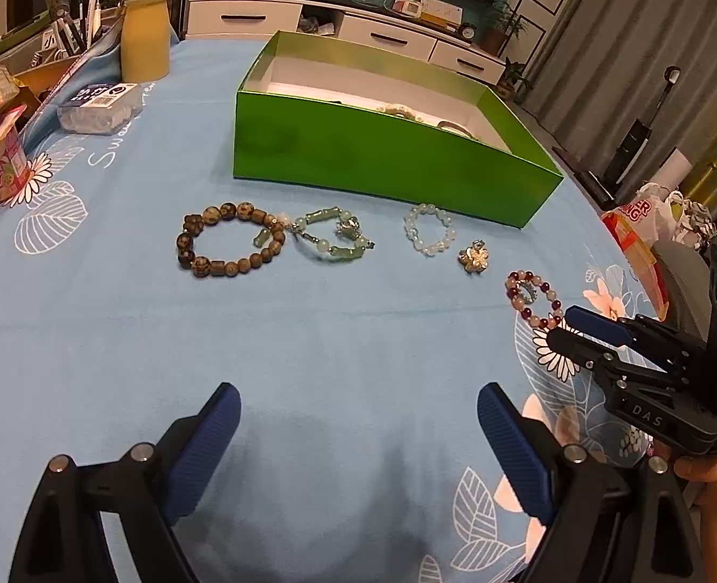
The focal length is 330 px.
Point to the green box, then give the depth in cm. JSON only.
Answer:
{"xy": [385, 154], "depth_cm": 22.2}

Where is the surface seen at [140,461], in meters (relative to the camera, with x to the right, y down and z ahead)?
(-0.055, 0.043, 0.062)

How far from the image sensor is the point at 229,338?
163 mm

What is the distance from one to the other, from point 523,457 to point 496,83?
8.394 feet

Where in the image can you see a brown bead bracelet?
(229, 245)

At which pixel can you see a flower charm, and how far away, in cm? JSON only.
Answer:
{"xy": [474, 259], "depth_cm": 23.5}

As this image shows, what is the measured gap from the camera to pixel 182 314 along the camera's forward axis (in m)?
0.16

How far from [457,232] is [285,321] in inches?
6.38

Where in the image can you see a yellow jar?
(145, 36)

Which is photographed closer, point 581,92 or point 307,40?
point 307,40

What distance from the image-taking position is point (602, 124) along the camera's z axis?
5.349 ft

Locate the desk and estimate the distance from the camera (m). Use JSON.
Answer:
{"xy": [90, 331], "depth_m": 0.136}

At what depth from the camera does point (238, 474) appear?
127 millimetres

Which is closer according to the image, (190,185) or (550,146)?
(190,185)

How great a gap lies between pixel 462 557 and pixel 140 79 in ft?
1.79

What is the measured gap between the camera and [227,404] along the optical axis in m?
0.10

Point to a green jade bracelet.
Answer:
[331, 236]

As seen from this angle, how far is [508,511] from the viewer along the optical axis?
0.479 feet

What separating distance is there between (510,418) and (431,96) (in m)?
0.40

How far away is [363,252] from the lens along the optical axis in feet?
0.71

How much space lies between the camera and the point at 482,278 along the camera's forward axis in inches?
9.54

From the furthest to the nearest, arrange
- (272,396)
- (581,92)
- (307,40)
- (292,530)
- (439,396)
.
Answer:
(581,92) → (307,40) → (439,396) → (272,396) → (292,530)

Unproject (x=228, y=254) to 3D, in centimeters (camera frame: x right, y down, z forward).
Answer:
(-7.9, -2.3, 19.1)
